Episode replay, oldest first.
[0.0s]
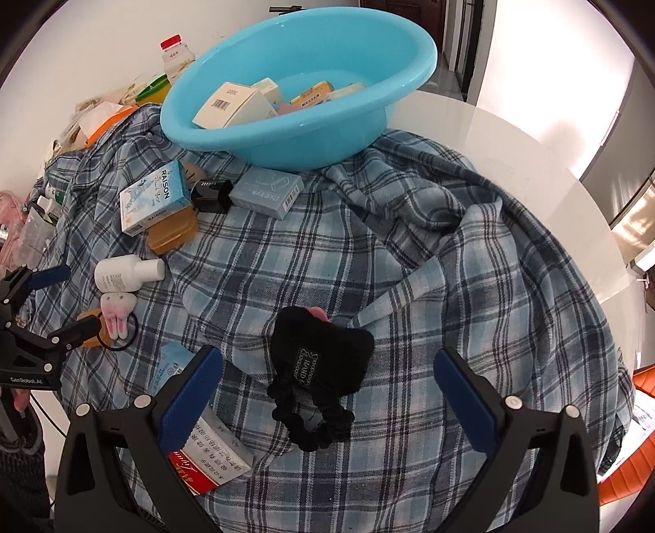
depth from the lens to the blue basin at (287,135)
0.147m.
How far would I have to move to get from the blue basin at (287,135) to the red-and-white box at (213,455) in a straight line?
0.223m.
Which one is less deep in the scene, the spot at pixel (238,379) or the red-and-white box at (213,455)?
The red-and-white box at (213,455).
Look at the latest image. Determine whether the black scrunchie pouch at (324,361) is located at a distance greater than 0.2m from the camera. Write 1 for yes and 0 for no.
0
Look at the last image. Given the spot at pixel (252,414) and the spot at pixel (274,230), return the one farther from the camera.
The spot at pixel (274,230).
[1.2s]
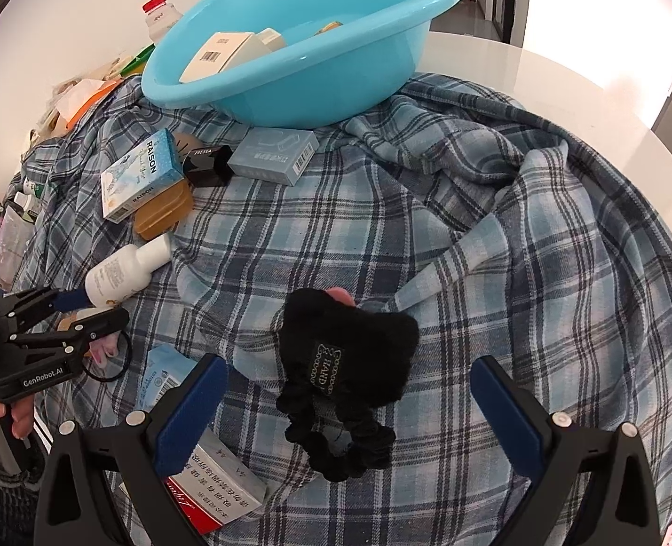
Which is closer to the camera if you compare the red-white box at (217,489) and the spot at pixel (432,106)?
The red-white box at (217,489).
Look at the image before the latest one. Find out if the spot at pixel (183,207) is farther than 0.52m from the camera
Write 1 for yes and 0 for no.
0
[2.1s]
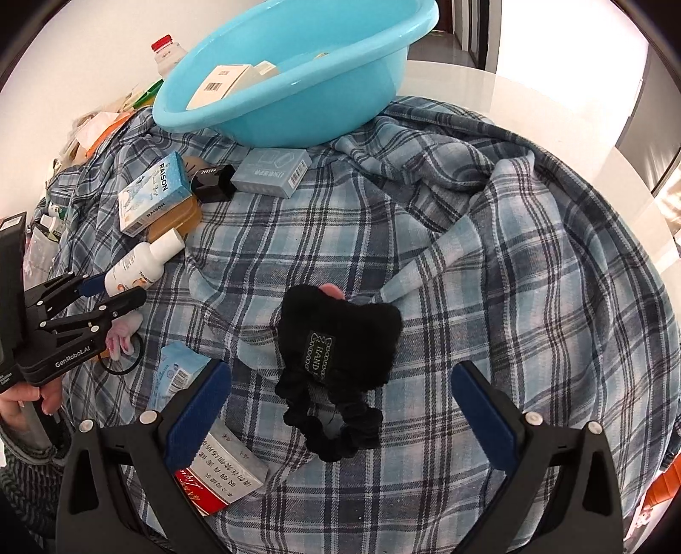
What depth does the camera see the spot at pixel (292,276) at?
0.184m.
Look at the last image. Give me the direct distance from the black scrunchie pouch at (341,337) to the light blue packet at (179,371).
0.114m.
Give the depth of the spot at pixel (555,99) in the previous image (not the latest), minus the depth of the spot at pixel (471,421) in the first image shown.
0.148m.
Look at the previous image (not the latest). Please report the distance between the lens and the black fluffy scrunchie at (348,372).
0.117m.
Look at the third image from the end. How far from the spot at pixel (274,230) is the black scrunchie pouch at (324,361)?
0.139m.
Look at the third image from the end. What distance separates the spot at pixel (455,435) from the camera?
0.140m.
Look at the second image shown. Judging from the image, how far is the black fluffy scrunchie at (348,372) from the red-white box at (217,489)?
0.102m.
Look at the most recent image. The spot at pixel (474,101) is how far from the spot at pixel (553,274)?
0.261m.
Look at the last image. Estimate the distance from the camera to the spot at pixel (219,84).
0.161m.
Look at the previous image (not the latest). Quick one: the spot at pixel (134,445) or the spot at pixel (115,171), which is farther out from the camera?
The spot at pixel (115,171).
